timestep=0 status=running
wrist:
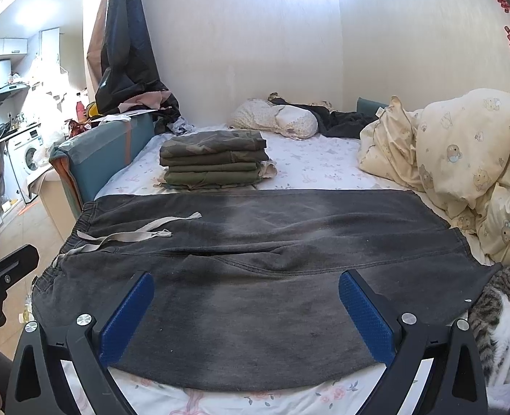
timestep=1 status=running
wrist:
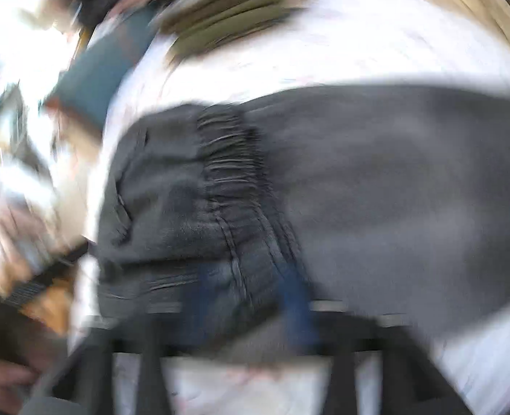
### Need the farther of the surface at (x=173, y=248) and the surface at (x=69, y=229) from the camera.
surface at (x=69, y=229)

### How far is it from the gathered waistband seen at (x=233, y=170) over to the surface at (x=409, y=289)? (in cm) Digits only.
19.3

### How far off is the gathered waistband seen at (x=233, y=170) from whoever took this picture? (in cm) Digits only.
21.4

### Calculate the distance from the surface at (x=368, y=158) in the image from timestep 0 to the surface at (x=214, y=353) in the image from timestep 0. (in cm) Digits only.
72.9

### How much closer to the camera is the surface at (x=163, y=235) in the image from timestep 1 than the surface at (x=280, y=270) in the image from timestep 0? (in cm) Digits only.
16.7

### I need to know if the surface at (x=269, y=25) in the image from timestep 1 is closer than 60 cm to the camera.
yes

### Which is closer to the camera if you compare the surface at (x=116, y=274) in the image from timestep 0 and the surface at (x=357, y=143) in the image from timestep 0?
surface at (x=116, y=274) in the image from timestep 0

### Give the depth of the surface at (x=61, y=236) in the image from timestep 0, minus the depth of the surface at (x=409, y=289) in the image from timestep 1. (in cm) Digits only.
60.9

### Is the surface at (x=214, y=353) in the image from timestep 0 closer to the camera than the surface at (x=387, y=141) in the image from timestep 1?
no

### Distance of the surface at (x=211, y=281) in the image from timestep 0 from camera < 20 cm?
no

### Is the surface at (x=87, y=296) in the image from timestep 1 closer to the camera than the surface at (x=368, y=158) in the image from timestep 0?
yes

